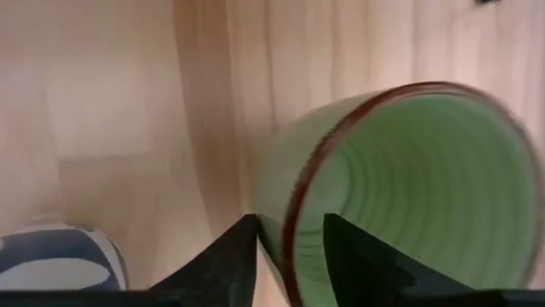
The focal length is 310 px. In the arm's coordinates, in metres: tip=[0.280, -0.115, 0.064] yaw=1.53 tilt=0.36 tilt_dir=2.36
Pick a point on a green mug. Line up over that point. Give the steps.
Green mug: at (409, 159)
Spot straight below the gripper: (252, 190)
Error right in the image ~ 0.055 m
Error up in the image ~ 0.021 m
Image right, in the arm's axes = (cos(yaw), sin(yaw)) = (cos(1.53), sin(1.53)) = (0.041, 0.999)
Image up, in the arm's axes = (-sin(yaw), cos(yaw)) = (-0.999, 0.041)
Move = error right * image right + error up * image up = 0.055 * (0.041, 0.999) + 0.021 * (-0.999, 0.041) = (-0.019, 0.056) m
Goal = tip + move = (0.280, -0.115) + (-0.019, 0.056) = (0.261, -0.059) m
Length of the move = sqrt((-0.019)**2 + 0.056**2) = 0.059 m
Lined up to begin with (within 0.02 m)? 0.059 >= 0.02, so no
